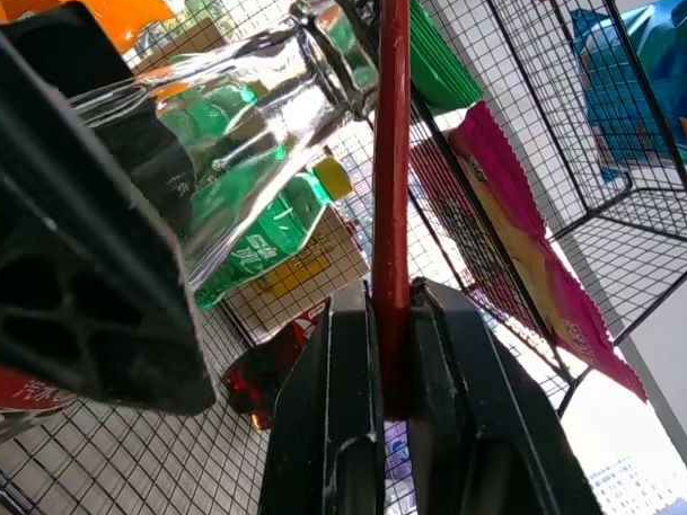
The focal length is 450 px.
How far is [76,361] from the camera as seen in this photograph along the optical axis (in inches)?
2.56

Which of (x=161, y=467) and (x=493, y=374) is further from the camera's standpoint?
(x=161, y=467)

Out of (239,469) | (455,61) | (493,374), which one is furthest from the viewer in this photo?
(239,469)

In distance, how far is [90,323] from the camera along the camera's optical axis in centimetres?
6.2

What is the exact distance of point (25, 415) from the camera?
0.348 feet

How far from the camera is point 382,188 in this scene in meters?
0.09

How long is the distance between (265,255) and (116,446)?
0.459ft

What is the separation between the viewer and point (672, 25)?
0.27m

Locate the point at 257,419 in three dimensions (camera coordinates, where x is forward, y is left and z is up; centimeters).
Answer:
(33.6, 6.4, -12.2)

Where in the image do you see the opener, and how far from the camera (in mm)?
(392, 186), 84 mm

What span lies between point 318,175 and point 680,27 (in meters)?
0.24

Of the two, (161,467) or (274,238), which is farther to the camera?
(274,238)

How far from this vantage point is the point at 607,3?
267mm

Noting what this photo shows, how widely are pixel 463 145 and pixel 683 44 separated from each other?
0.620ft

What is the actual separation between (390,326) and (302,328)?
0.26 m

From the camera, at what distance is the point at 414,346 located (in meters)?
0.07

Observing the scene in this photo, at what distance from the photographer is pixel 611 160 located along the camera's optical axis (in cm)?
37.5

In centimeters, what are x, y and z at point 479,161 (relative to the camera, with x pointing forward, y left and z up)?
(18.5, -5.7, 4.0)
